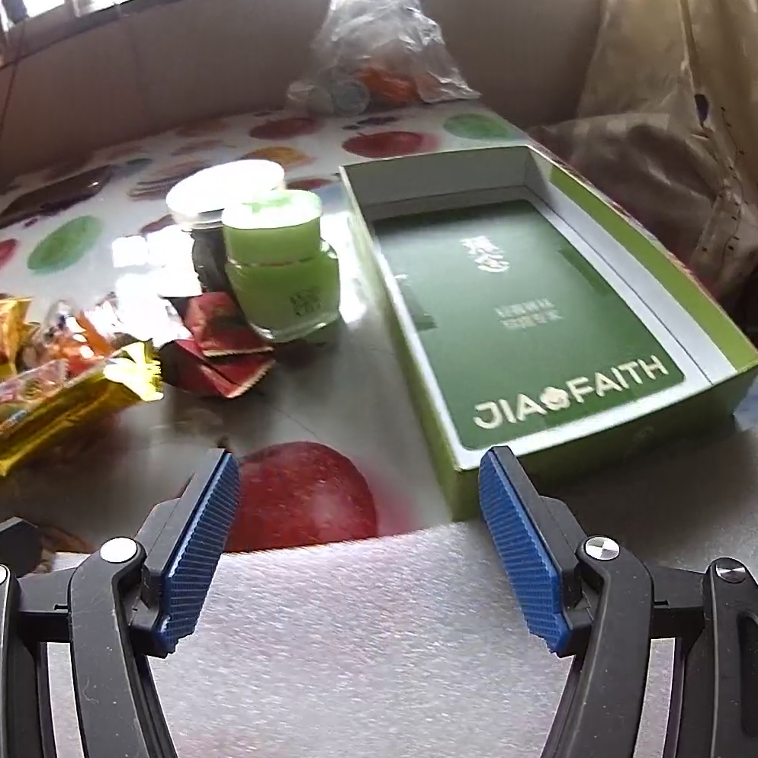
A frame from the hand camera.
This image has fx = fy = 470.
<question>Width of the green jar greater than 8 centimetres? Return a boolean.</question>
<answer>False</answer>
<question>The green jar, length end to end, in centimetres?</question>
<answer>Approximately 7.3 centimetres</answer>
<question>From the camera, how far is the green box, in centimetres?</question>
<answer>Approximately 22.0 centimetres</answer>
